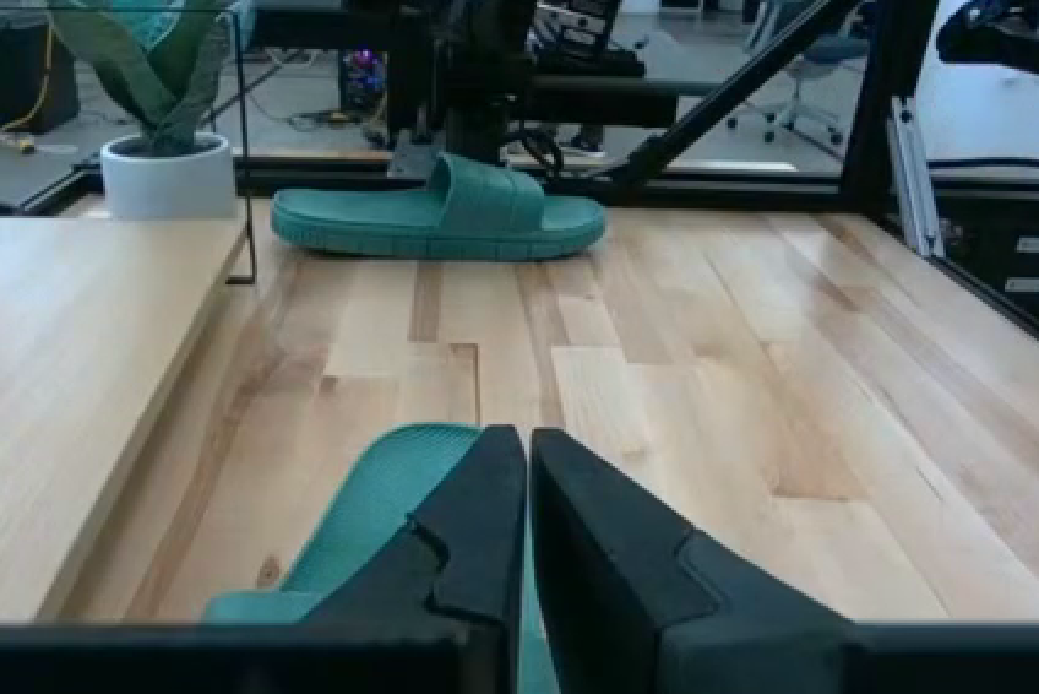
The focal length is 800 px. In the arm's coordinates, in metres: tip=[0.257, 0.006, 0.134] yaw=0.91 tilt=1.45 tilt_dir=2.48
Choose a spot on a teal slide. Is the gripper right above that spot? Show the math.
Teal slide: at (373, 516)
Going straight down, the gripper lands: below the picture
Error right in the picture ≈ -0.035 m
Error up in the picture ≈ 0.127 m
Picture right, in the arm's axes = (cos(yaw), sin(yaw)) = (cos(0.91), sin(0.91)) = (0.614, 0.790)
Picture up, in the arm's axes = (-sin(yaw), cos(yaw)) = (-0.790, 0.614)
Move = error right × picture right + error up × picture up = -0.035 × (0.614, 0.790) + 0.127 × (-0.790, 0.614) = (-0.122, 0.050) m
Goal = tip + move = (0.257, 0.006) + (-0.122, 0.050) = (0.135, 0.056) m
Distance to move = √((-0.122)² + 0.050²) = 0.132 m
Lined up (within 0.02 m)? 0.132 ≥ 0.02, so no
